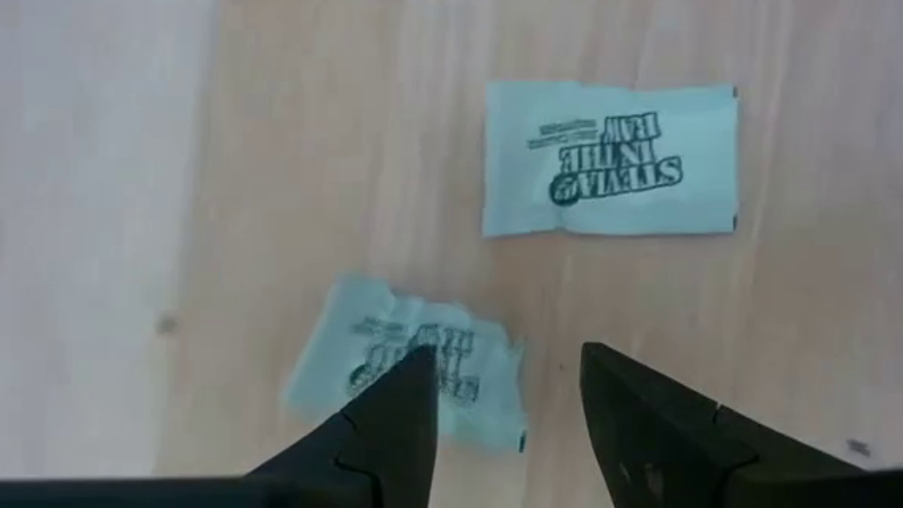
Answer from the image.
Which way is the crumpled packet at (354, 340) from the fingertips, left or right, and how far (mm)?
left: 36
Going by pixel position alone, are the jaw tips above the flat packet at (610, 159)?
no
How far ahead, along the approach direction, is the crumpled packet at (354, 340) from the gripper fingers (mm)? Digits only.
17
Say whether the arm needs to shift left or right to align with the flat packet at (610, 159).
right
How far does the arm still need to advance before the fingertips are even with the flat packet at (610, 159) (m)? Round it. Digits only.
0.03
